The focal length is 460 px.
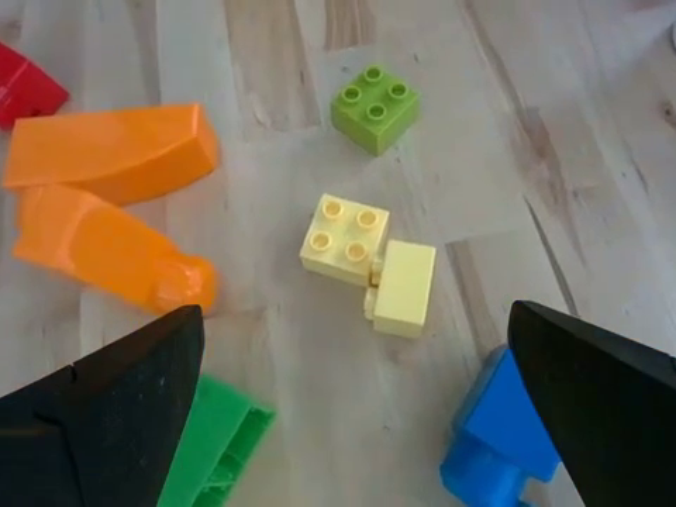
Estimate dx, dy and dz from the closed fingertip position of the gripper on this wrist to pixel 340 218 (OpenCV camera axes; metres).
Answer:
(-0.007, -0.033, 0.093)

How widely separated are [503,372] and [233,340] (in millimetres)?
115

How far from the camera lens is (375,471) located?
0.18 metres

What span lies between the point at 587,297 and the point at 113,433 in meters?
0.20

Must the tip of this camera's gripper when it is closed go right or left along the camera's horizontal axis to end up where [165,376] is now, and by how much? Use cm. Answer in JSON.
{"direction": "left", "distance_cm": 3.9}

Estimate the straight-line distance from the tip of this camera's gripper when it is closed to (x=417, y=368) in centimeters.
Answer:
9.6

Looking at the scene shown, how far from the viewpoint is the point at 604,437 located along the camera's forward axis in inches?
3.10

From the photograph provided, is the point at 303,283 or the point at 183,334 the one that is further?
the point at 303,283

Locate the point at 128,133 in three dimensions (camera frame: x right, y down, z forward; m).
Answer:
(-0.099, -0.057, 0.213)

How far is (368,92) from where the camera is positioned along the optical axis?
22.7cm

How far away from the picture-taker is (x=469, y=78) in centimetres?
24.9

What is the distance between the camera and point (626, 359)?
0.07 meters

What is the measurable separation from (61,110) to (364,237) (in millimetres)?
200

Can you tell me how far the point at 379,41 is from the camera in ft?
0.86

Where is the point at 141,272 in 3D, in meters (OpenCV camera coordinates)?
(-0.080, 0.008, 0.185)

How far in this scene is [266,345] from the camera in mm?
205

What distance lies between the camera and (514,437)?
156 millimetres

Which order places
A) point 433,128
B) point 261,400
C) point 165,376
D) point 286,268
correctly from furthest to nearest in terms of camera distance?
point 433,128 → point 286,268 → point 261,400 → point 165,376

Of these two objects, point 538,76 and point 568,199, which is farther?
point 538,76

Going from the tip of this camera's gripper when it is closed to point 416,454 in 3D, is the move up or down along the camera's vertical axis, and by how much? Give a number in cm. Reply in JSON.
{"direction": "down", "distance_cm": 6.3}

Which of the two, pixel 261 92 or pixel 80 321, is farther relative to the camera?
pixel 261 92

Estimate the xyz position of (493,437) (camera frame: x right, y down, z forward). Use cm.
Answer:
(5.3, 6.2, 15.7)

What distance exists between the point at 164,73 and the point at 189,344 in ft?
0.73

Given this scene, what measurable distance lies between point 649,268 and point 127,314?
23.9cm

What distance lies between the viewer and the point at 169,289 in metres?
0.19

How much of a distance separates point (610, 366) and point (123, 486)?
3.20 inches

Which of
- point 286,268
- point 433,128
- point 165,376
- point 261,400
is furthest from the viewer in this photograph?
point 433,128
